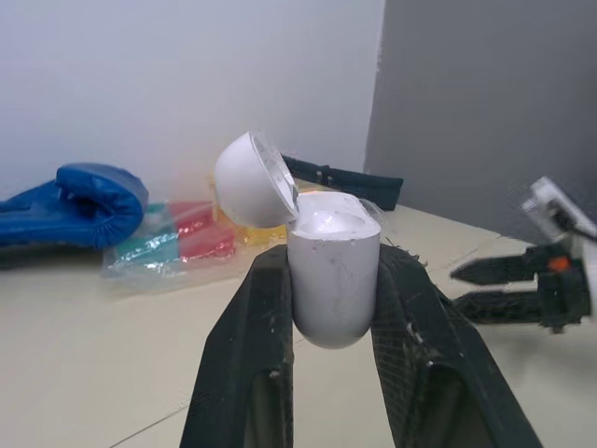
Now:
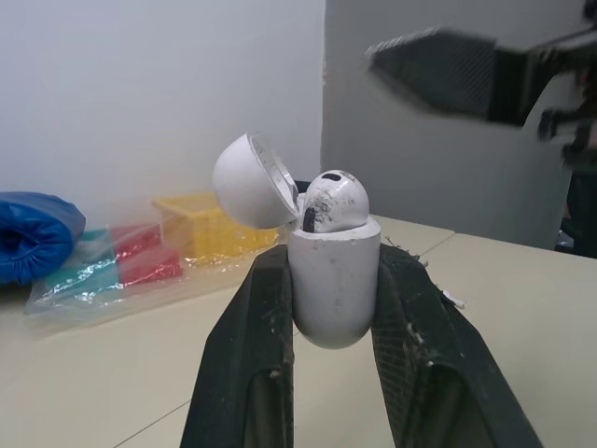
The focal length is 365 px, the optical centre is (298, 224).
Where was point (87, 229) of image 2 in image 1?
[149, 202]
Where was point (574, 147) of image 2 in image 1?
out of view
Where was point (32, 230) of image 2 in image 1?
[110, 200]
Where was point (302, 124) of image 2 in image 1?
[355, 112]
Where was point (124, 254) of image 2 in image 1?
[186, 229]
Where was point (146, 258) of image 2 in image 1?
[207, 234]
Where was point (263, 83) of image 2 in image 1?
[320, 69]
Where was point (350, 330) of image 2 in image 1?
on the gripper
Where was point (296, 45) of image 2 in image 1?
[356, 31]
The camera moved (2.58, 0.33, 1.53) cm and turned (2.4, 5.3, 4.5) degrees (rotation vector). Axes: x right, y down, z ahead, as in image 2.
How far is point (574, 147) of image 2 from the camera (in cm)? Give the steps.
Same point in image 1: out of view, so can't triangulate
Depth ≈ 12.5 cm
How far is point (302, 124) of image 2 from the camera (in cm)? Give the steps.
Same point in image 1: (355, 112)
Lens distortion: small
Without the rotation = (355, 112) rotated by (-2.4, -5.3, -4.5) degrees = (312, 127)
Shift in x = 312 - 302 = 10 px
Pixels from centre = 312 - 298 = 14 px
Depth = (focal length × move right - pixels from centre × move ahead) / shift = (365 × 2.58 - 14 × 1.53) / 10 = (941.7 - 21.42) / 10 = 920.28 / 10 = 92.0 cm
